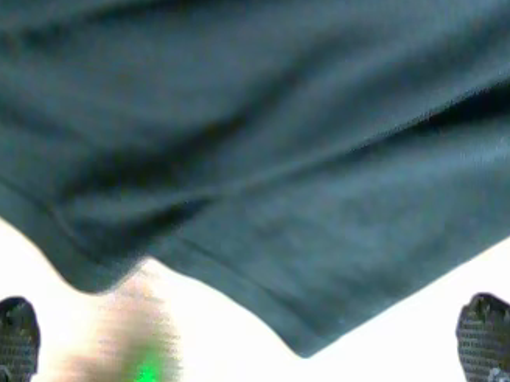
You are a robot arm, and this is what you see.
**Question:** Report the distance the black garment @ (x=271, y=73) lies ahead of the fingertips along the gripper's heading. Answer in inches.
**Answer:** Looks like 4.9 in.

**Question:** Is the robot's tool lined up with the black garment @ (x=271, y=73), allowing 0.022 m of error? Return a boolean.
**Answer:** True

